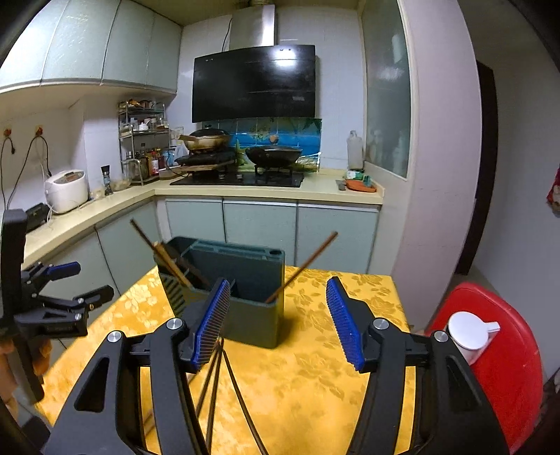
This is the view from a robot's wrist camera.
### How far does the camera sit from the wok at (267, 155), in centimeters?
103.6 centimeters.

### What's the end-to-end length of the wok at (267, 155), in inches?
11.2 inches.

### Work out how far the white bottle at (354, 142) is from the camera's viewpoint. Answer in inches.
47.6 inches.

